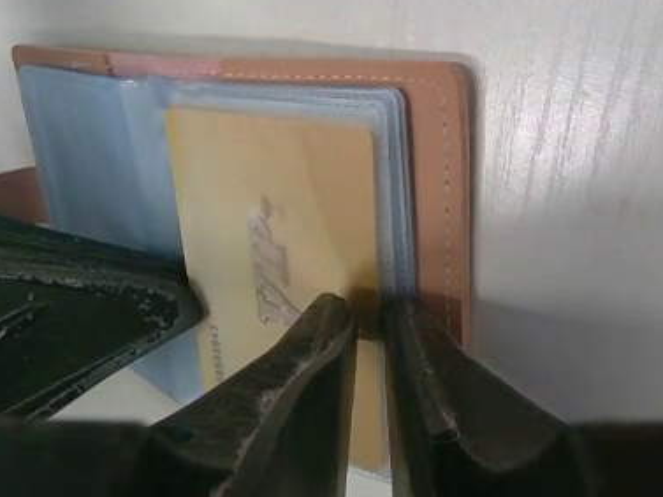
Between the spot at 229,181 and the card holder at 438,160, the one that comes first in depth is the card holder at 438,160.
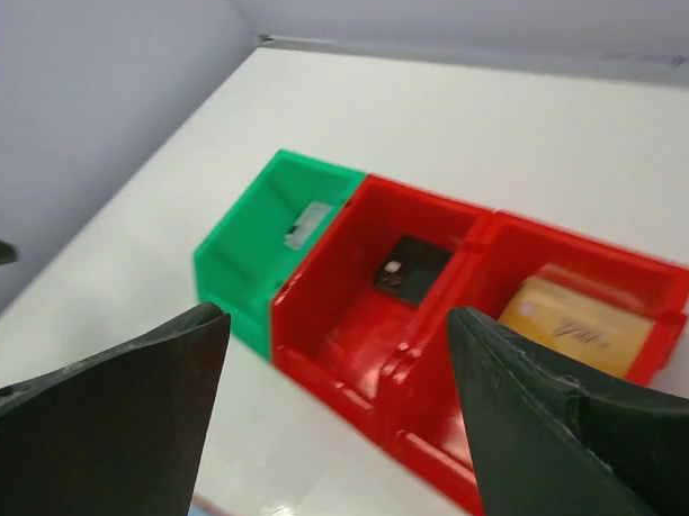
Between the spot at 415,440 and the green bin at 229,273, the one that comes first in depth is the spot at 415,440.
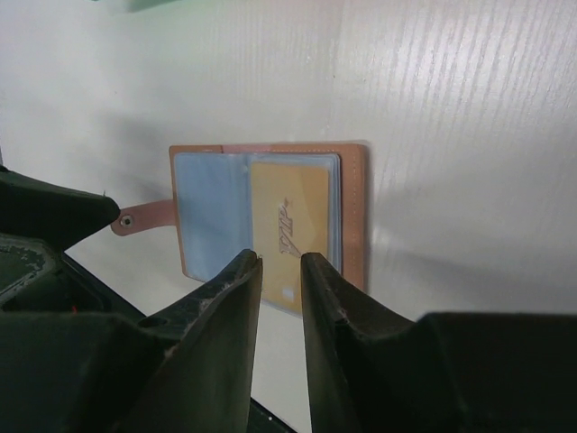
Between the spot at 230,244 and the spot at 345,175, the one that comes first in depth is the spot at 345,175.
